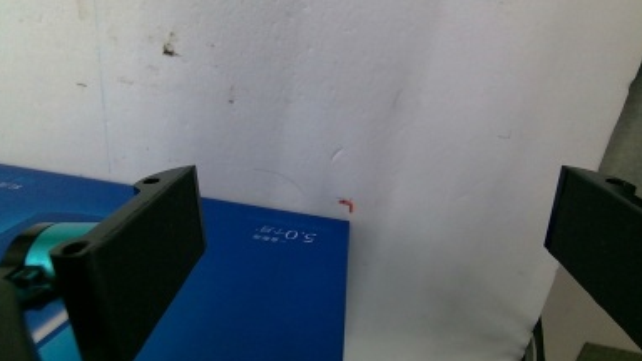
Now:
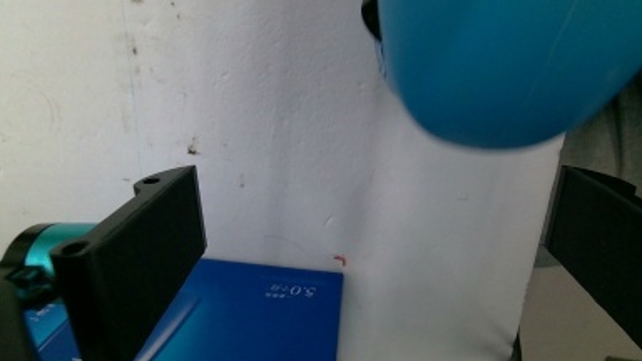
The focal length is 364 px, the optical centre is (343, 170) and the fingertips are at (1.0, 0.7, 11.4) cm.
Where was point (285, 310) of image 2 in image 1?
[278, 255]
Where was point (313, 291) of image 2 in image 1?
[313, 237]
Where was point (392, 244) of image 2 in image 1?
[411, 189]
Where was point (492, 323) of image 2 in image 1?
[510, 304]
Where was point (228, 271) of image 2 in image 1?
[209, 211]
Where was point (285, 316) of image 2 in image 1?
[278, 263]
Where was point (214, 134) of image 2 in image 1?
[199, 30]
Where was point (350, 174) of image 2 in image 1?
[369, 95]
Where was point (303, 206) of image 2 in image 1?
[306, 133]
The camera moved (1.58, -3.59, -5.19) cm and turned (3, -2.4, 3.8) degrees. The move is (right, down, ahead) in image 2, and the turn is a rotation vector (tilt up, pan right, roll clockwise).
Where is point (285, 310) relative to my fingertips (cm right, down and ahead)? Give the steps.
In image 1: (278, 255)
Lens distortion: small
Without the rotation = (278, 255) rotated by (-3, 2.4, -3.8) degrees = (299, 278)
Disparity in y = 278 - 310 = -32 px
Pixels from centre = 278 - 170 = 108 px
Depth = (focal length * move down - pixels from centre * move ahead) / disparity = (364 * (-3.59) - 108 * (-5.19)) / (-32) = (-1306.76 - (-560.52)) / (-32) = -746.24 / (-32) = 23.3 cm
Right of the camera = (x - centre x) * depth / focal length = (285 - 343) * 23.3 / 364 = -3.7 cm
Down from the camera = (y - centre y) * depth / focal length = (310 - 170) * 23.3 / 364 = 9.0 cm
Offset = (right, down, depth) - fingertips = (-3.7, 9.0, 23.3) - (1.0, 0.7, 11.4) = (-4.7, 8.3, 11.9) cm
Between the fingers? no
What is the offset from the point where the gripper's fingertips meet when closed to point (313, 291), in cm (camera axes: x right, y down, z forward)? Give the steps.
In image 1: (313, 237)
Lens distortion: small
Without the rotation = (313, 237) rotated by (-3, 2.4, -3.8) degrees = (333, 258)
Disparity in y = 258 - 291 = -33 px
Pixels from centre = 258 - 170 = 88 px
Depth = (focal length * move down - pixels from centre * move ahead) / disparity = (364 * (-3.59) - 88 * (-5.19)) / (-33) = (-1306.76 - (-456.72)) / (-33) = -850.04 / (-33) = 25.8 cm
Right of the camera = (x - centre x) * depth / focal length = (313 - 343) * 25.8 / 364 = -2.1 cm
Down from the camera = (y - centre y) * depth / focal length = (291 - 170) * 25.8 / 364 = 8.6 cm
Offset = (right, down, depth) - fingertips = (-2.1, 8.6, 25.8) - (1.0, 0.7, 11.4) = (-3.1, 7.9, 14.4) cm
Between the fingers? no
